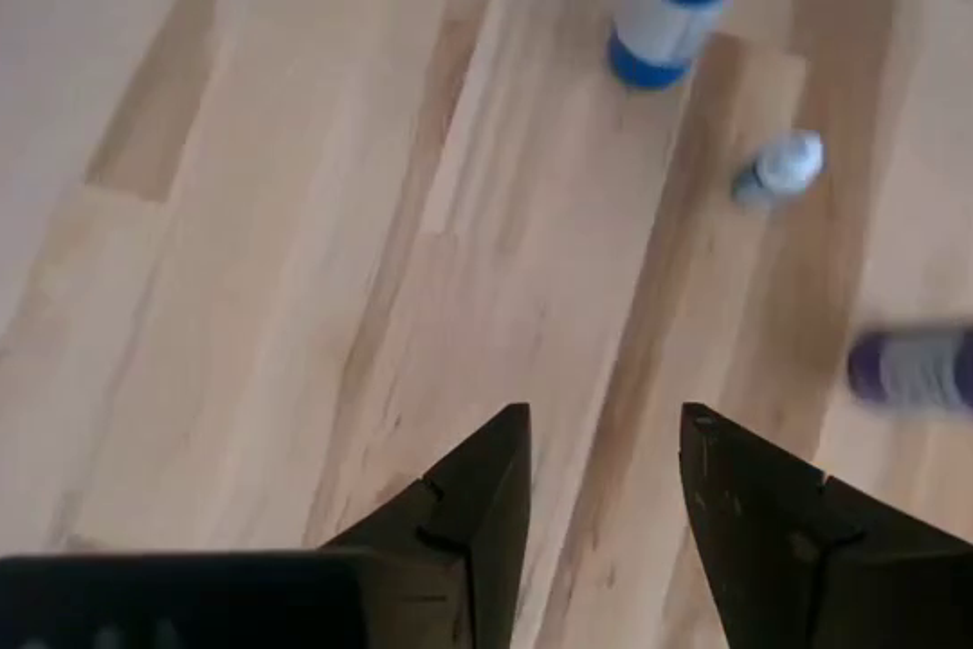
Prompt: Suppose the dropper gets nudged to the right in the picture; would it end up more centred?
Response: no

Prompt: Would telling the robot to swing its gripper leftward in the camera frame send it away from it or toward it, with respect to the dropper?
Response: away from it

